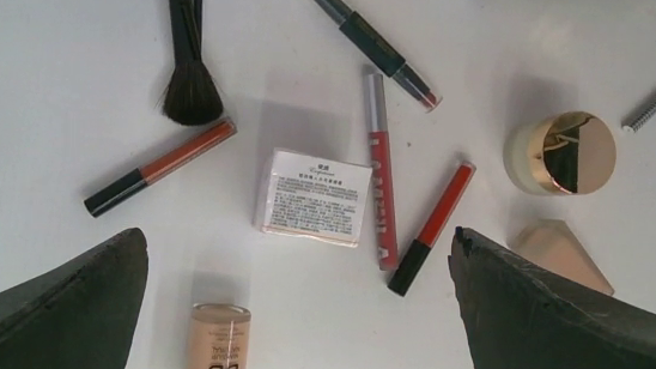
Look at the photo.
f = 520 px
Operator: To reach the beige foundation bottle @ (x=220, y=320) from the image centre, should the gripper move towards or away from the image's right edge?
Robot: away from
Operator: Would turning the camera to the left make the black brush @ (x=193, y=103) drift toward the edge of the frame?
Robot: no
